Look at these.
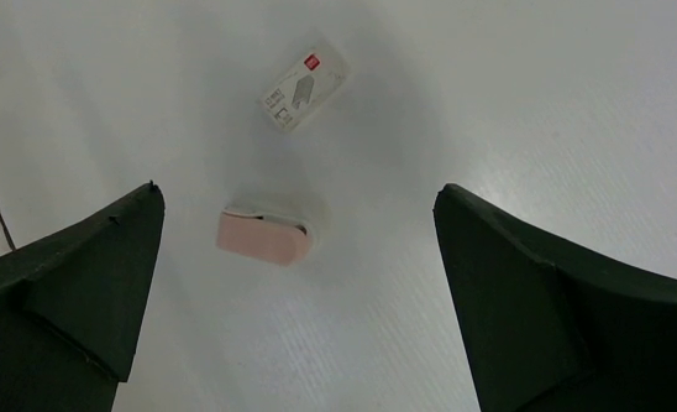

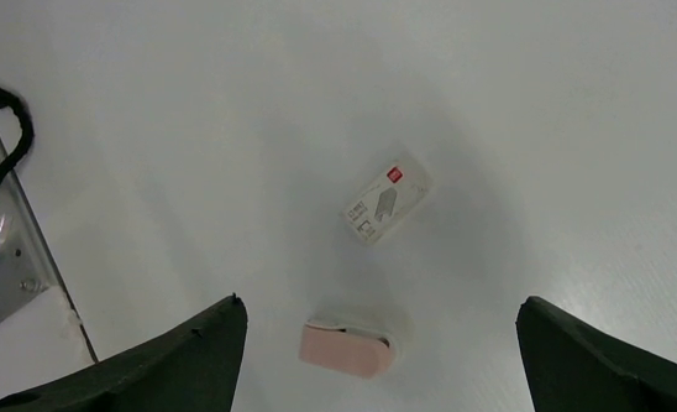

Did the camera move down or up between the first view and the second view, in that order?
Up
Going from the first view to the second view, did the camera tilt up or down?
Up
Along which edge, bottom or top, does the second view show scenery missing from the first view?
Top
